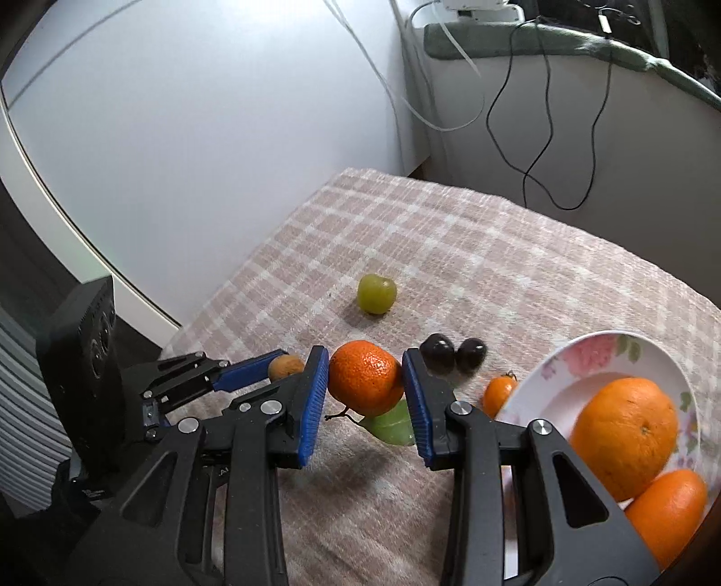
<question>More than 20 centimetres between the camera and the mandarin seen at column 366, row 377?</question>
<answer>no</answer>
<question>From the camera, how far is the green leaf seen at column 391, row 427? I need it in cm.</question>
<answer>12 centimetres</answer>
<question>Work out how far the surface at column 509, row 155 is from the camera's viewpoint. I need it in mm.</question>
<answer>437 millimetres</answer>
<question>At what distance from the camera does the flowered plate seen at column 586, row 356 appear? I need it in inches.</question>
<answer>5 inches</answer>
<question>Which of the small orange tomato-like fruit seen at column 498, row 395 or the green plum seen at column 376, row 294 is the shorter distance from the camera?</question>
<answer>the small orange tomato-like fruit</answer>
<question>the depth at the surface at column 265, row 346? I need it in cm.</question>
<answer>24 centimetres</answer>
